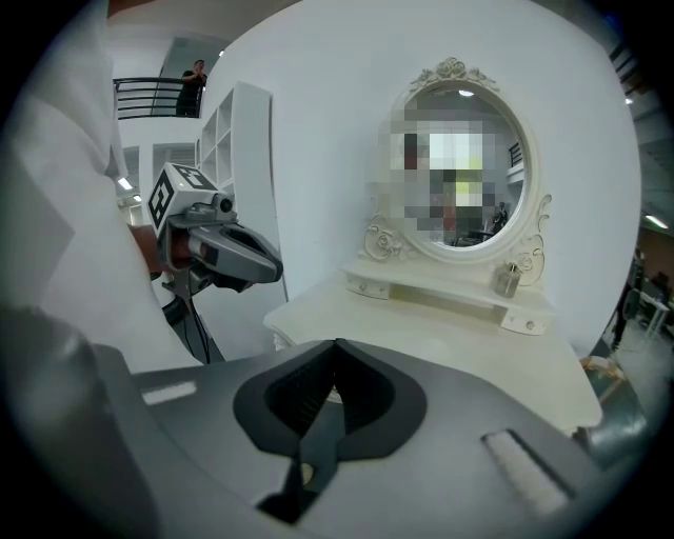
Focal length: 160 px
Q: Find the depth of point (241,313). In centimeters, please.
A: 87.3 cm.
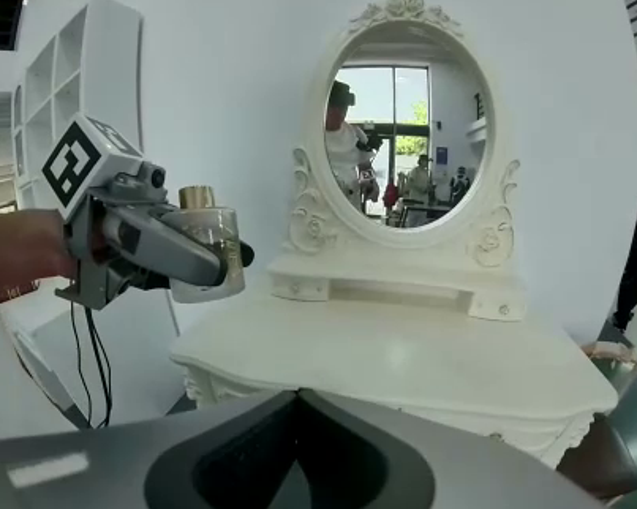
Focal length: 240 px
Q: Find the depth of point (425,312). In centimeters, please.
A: 60.0 cm.
